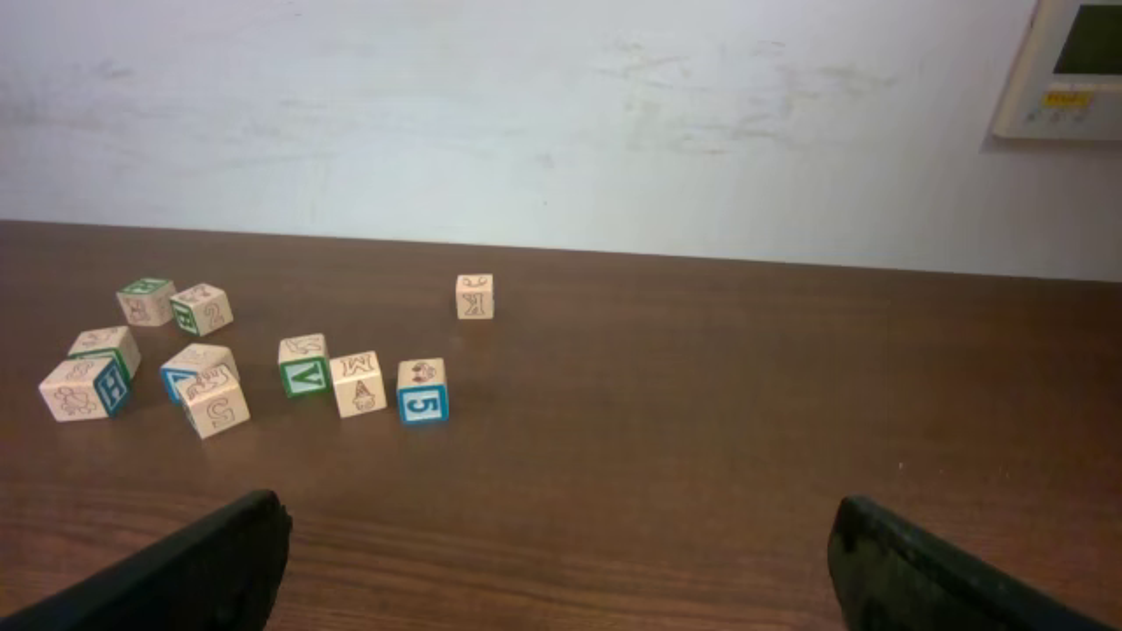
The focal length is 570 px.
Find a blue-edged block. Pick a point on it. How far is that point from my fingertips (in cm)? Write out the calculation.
Where the fingertips would meet: at (554, 523), depth ≈ 9.5 cm
Blue-edged block: at (423, 402), depth ≈ 36.6 cm
Ahead = object depth - fingertip depth = 36.6 - 9.5 = 27.1 cm
Right of the fingertips ≈ -8.5 cm
Down from the fingertips ≈ 2.2 cm
Distance = sqrt(ahead^2 + right^2 + down^2) = sqrt(27.1^2 + (-8.5)^2 + 2.2^2) = 28.5 cm
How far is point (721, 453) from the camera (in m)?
0.35
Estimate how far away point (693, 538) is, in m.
0.30
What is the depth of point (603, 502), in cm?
32.0
